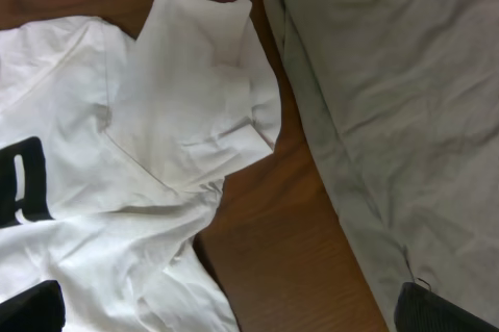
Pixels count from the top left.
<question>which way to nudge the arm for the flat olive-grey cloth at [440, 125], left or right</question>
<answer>Right</answer>
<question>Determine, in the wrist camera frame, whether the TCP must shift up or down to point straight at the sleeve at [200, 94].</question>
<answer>Up</answer>
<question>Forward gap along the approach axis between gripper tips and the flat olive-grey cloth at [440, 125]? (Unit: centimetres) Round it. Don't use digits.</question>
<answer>Twenty-one centimetres</answer>
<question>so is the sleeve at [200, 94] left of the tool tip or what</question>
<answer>Yes</answer>
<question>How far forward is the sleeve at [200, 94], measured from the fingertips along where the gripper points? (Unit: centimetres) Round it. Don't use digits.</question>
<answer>Twenty-three centimetres</answer>
